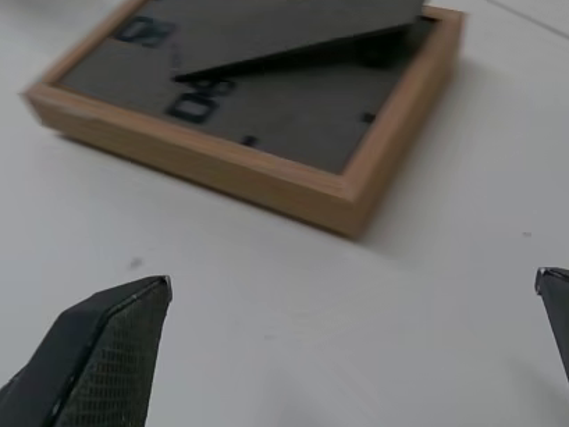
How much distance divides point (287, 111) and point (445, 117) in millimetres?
66

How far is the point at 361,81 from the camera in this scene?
21.3 cm

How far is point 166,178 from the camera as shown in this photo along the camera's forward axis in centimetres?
23.0

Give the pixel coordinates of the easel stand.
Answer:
[305, 24]

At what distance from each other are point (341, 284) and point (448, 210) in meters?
0.048

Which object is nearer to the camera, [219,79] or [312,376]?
[312,376]

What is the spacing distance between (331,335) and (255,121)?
0.086m

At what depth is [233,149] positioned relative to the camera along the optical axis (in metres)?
0.201

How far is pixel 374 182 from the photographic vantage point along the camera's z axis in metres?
0.190

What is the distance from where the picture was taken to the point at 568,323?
9.0 centimetres

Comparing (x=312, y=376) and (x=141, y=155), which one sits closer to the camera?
(x=312, y=376)

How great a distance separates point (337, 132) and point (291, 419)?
9.9cm

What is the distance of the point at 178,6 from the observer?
0.277m

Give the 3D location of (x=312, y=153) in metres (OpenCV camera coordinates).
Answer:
(0.010, -0.021, 0.192)

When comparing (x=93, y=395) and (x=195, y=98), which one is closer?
(x=93, y=395)

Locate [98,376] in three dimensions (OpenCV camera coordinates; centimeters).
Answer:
(-2.4, 2.1, 6.9)

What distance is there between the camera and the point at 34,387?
64mm

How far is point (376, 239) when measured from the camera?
191 mm
